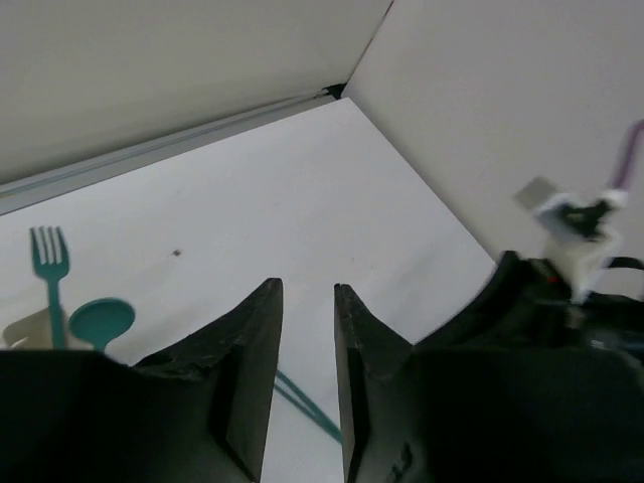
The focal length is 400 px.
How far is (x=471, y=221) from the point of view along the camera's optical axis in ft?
2.701

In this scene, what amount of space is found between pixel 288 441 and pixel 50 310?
31.9 centimetres

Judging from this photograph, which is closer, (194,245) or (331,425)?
(331,425)

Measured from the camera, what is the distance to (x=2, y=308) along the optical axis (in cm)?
43.1

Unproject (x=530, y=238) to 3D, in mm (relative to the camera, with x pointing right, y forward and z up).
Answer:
(399, 752, 12)

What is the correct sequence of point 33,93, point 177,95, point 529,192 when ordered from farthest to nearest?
point 177,95 > point 33,93 > point 529,192

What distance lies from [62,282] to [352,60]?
2.236 ft

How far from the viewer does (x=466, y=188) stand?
79.9cm

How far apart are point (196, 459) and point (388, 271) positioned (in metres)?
0.636

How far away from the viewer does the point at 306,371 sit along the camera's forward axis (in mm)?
540

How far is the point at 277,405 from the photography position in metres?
0.503

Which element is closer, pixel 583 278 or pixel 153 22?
pixel 583 278

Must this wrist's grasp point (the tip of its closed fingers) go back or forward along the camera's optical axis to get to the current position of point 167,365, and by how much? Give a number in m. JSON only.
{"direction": "back", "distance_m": 0.081}

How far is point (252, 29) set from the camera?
1.871 feet

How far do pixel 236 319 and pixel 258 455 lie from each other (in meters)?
0.039

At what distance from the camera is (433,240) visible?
2.515ft

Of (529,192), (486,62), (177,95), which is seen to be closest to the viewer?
(529,192)

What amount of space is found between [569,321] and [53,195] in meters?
0.590

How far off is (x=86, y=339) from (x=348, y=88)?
2.566ft

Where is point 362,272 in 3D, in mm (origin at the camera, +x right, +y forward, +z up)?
(68, 660, -45)

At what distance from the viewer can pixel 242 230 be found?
0.605 meters

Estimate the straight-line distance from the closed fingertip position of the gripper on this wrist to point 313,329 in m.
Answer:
0.438

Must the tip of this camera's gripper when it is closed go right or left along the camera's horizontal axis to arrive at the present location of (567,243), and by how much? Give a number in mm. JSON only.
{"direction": "right", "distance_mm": 164}

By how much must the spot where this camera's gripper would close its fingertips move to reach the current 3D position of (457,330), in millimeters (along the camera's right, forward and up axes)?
(111, 156, -50)

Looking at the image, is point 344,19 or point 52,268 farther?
point 344,19

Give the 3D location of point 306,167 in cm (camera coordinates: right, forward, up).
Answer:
(-2.9, 72.4, 14.2)

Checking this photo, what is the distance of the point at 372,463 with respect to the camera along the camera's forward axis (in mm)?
62
